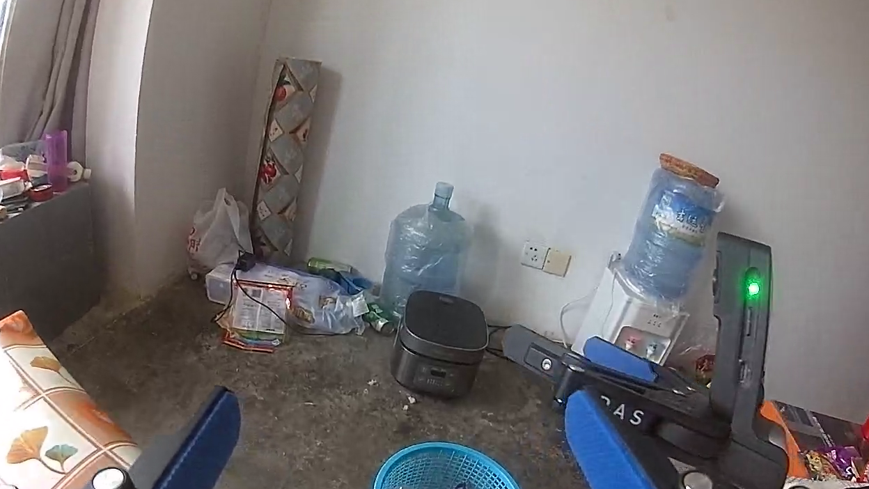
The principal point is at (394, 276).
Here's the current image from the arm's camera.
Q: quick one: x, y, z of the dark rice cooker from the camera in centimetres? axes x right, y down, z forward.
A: (10.3, 18.4, 103.7)
